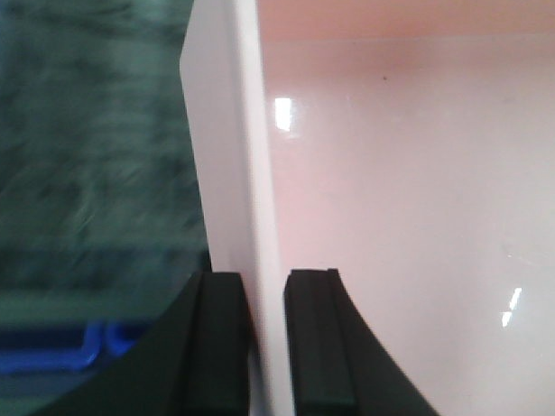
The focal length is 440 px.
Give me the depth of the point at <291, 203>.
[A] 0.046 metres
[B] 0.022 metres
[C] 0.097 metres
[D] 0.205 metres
[D]
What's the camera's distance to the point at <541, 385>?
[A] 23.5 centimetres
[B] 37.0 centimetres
[A]
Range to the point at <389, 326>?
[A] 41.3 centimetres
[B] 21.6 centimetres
[B]
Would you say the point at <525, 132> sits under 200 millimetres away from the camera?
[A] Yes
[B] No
[B]
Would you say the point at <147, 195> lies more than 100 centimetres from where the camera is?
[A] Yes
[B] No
[B]
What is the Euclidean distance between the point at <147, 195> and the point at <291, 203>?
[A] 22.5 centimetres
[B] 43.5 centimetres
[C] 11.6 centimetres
[A]
